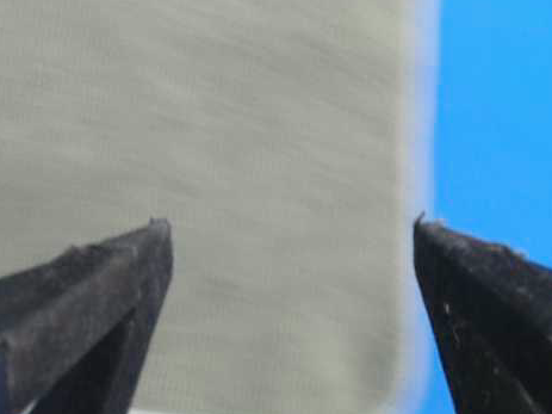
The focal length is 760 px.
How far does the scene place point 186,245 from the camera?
0.944 ft

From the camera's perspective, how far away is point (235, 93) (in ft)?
0.97

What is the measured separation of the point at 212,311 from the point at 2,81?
4.58 inches

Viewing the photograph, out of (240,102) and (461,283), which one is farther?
(240,102)

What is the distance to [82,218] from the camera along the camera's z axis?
0.929 feet

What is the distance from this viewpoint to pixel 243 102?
297 millimetres

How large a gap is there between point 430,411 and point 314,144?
114mm

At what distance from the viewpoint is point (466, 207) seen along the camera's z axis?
1.008 ft

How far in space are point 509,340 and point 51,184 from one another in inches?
8.52

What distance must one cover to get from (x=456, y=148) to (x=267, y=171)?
79mm

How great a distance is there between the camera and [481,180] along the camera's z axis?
12.19 inches

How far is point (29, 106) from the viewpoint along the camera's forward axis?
0.934 feet

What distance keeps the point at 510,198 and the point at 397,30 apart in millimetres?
83

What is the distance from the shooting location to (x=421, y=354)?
0.30m

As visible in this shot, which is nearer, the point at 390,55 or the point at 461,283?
the point at 461,283

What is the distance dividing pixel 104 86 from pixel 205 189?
2.14 inches

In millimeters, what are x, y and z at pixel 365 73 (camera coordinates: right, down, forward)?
(36, -54, 306)

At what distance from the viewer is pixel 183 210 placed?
28.9 cm

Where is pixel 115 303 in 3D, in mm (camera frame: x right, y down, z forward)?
(-25, 15, 120)

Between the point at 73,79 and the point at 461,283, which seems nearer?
the point at 461,283

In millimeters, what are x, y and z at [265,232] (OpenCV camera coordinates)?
(-4, 10, 293)
